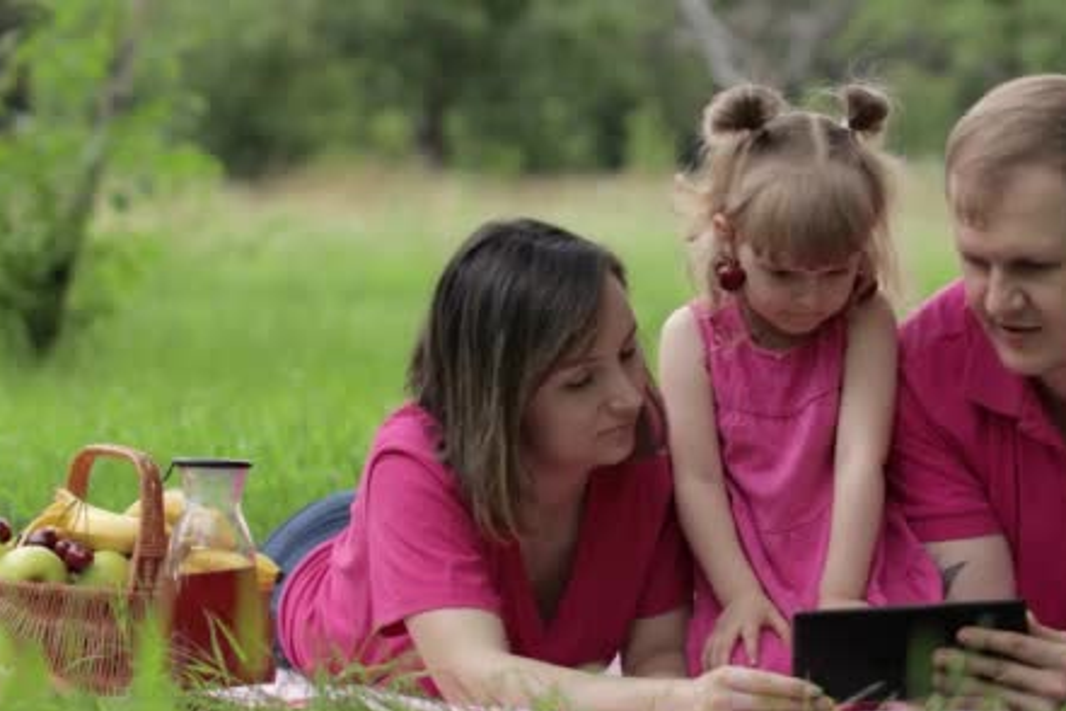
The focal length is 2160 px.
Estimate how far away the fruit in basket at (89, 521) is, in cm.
470.3
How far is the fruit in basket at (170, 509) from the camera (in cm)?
488.3
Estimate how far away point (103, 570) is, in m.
4.58
